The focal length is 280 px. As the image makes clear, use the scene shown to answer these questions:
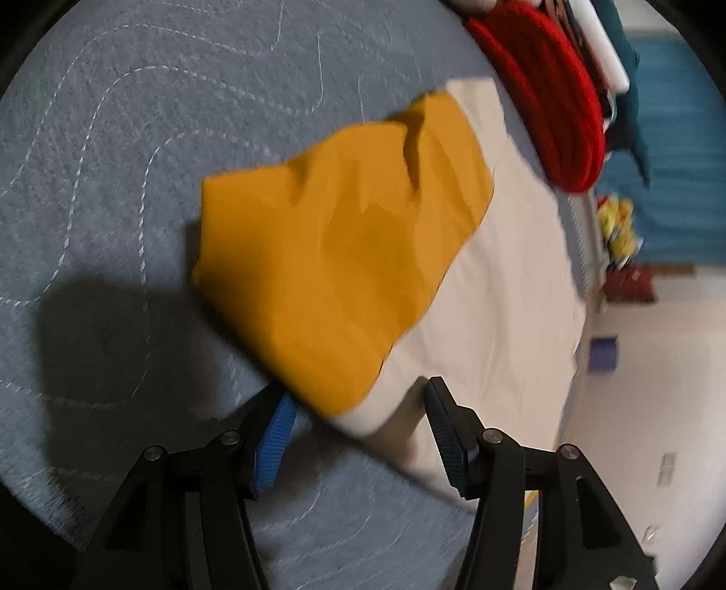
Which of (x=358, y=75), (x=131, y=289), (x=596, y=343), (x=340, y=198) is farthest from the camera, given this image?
(x=596, y=343)

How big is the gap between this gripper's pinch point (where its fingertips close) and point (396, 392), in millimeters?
20

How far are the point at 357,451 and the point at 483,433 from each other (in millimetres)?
66

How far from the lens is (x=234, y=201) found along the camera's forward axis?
74mm

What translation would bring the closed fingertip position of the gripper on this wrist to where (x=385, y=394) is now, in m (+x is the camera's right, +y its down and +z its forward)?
(0.010, 0.002, -0.016)

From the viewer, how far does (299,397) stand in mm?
94

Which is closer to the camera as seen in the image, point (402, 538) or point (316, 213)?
point (316, 213)

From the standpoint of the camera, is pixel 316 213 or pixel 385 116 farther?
pixel 385 116

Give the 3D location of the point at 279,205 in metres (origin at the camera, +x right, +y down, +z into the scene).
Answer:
(-0.025, -0.031, 0.079)

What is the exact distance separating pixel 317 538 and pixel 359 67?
27.1 centimetres

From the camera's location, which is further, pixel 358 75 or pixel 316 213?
pixel 358 75

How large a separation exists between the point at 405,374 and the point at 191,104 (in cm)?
15.0

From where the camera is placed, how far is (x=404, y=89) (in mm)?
164

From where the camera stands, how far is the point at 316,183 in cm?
8.7

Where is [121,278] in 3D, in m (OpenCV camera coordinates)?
(-0.075, -0.009, 0.063)

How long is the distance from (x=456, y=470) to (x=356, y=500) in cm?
7.2

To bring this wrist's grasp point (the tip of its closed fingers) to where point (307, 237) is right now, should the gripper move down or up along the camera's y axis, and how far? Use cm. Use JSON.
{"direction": "up", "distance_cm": 5.7}

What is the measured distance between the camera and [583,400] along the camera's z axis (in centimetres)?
111.7

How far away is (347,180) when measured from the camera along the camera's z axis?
9.5 cm

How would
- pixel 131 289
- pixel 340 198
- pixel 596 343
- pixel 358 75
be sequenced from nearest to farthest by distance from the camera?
1. pixel 131 289
2. pixel 340 198
3. pixel 358 75
4. pixel 596 343

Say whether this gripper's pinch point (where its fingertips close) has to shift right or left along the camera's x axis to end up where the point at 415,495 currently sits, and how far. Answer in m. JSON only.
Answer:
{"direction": "right", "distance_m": 0.034}

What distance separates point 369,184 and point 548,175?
79.2 centimetres

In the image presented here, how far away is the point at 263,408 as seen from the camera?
0.09 metres

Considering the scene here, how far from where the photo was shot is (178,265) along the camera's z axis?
7.6cm

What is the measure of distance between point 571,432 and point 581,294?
67.6 cm

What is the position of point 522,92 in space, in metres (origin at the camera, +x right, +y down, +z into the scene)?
(0.397, -0.530, 0.450)

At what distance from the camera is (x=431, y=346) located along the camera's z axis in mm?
138
